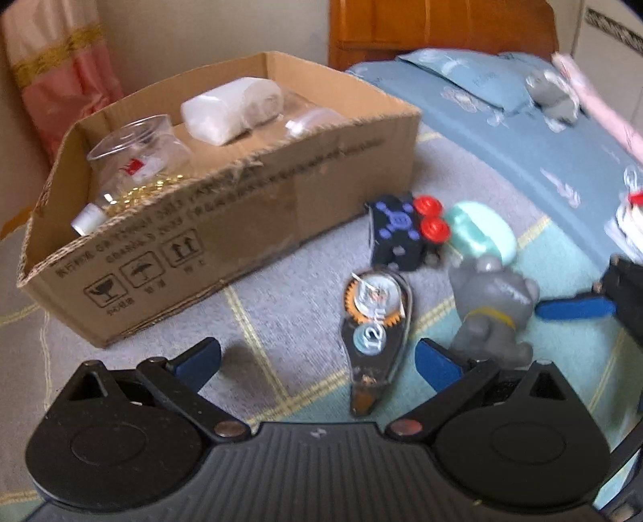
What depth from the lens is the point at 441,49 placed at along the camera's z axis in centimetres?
74.7

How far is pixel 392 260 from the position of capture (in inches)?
6.98

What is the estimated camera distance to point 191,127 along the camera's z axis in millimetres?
258

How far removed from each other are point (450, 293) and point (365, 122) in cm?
11.6

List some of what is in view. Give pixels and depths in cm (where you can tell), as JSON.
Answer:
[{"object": "grey toy dog", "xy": [488, 304], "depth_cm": 13.3}, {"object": "clear glass jar", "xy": [136, 157]}, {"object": "mint round case", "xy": [478, 235], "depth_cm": 18.0}, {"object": "correction tape dispenser", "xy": [375, 317], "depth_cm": 15.9}, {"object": "cardboard box", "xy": [225, 224], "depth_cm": 14.8}, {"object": "white packet", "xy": [231, 107], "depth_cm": 23.4}]

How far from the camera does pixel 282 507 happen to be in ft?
0.123

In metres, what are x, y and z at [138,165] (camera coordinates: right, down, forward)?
(-0.116, -0.068, 0.161)

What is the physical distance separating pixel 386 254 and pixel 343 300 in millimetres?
37

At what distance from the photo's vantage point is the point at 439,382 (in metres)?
0.112

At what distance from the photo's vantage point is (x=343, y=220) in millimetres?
202

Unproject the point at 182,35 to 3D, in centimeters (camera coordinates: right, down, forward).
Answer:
(-41.6, -72.3, 64.0)

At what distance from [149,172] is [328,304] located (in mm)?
141

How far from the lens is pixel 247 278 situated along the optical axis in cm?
18.6

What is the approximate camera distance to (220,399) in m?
0.141

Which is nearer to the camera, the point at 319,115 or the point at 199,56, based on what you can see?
the point at 319,115

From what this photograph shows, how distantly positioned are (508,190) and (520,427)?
0.873ft

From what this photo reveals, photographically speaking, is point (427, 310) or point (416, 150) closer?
point (427, 310)

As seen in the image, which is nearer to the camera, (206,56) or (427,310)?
(427,310)
